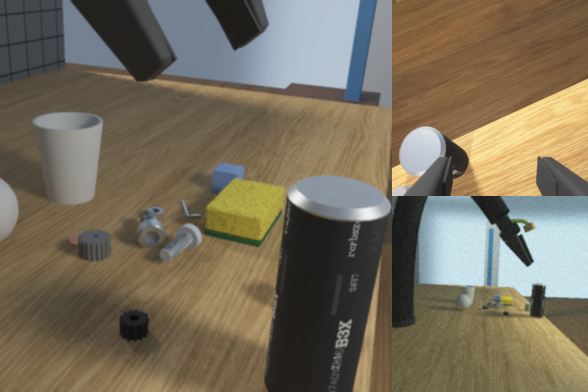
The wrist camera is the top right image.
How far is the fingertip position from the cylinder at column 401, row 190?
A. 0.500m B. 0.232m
B. 0.232m
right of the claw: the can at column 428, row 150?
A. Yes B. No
B. No
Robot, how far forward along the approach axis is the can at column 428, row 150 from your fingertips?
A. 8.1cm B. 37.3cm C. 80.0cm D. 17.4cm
A. 8.1cm
